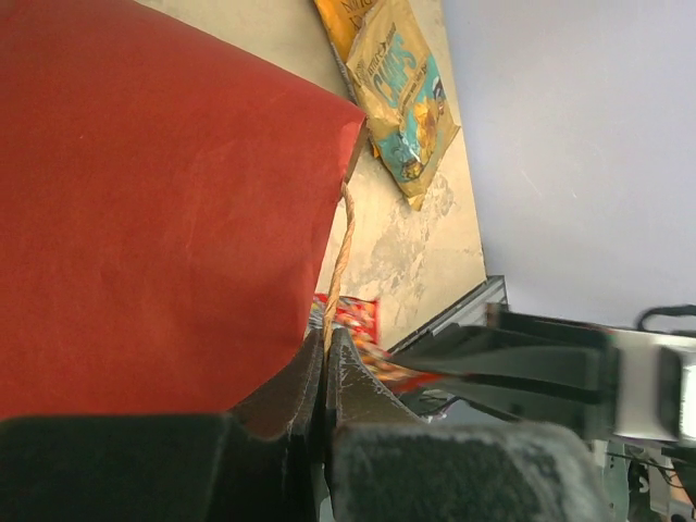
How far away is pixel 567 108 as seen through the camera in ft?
2.363

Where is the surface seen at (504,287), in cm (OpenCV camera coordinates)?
(32.8, 5.0, 92.0)

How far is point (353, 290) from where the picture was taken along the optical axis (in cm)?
61.5

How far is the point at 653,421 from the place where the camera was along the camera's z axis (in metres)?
0.211

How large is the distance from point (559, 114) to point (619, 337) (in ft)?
2.049

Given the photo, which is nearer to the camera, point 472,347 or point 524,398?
point 524,398

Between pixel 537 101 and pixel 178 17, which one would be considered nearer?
pixel 178 17

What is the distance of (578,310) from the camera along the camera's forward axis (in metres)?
0.823

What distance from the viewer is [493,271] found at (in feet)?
3.034

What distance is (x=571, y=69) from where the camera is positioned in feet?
2.282

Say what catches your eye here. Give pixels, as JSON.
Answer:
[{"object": "red wall", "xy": [141, 197]}]

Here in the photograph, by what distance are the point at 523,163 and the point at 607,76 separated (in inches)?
7.54

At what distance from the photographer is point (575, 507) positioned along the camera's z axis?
29 millimetres

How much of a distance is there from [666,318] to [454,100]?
0.543 m

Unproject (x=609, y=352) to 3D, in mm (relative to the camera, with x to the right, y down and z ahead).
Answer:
(140, 48, 229)

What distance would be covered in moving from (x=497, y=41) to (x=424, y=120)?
269mm

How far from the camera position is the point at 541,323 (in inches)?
10.68

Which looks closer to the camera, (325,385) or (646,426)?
(325,385)
